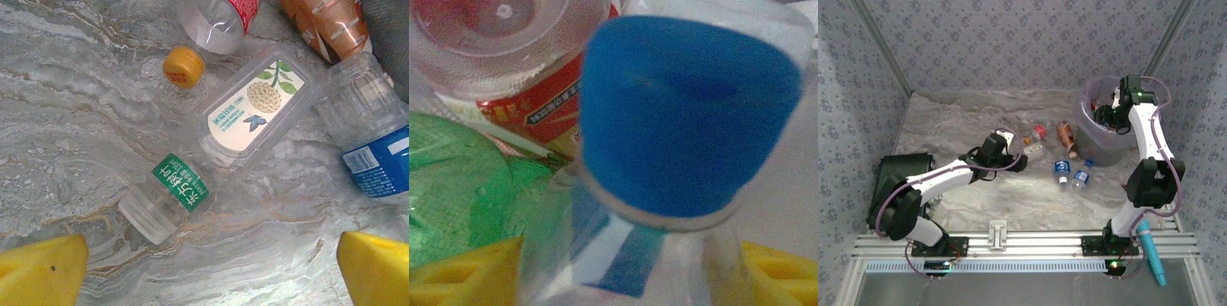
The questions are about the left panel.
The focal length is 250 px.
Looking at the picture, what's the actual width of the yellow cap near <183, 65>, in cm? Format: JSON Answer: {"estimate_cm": 2.9}
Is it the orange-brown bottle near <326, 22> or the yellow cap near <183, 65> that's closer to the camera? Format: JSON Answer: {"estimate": "yellow cap"}
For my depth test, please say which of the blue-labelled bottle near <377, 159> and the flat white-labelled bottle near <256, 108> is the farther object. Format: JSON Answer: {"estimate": "blue-labelled bottle"}
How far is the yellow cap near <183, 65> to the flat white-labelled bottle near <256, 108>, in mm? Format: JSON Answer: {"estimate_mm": 63}
